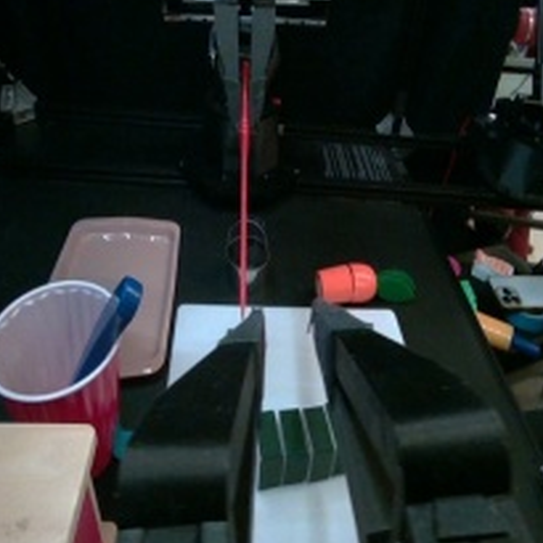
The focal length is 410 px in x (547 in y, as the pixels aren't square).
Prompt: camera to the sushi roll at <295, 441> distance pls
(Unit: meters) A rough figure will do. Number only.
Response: 0.37

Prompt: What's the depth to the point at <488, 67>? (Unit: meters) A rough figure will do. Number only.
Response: 0.78

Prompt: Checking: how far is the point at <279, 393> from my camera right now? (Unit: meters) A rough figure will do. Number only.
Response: 0.45

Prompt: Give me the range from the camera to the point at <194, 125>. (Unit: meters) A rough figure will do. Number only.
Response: 0.82

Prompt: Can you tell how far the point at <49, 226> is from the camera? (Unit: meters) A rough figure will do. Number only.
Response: 0.62

